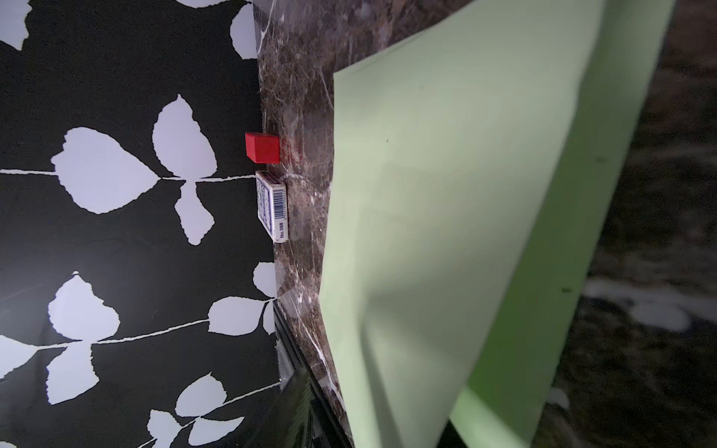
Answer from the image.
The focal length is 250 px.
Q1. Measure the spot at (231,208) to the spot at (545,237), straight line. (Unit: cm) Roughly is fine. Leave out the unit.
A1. 42

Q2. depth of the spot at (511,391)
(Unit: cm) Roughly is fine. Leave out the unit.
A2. 8

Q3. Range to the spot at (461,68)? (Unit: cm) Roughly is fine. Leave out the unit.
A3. 8

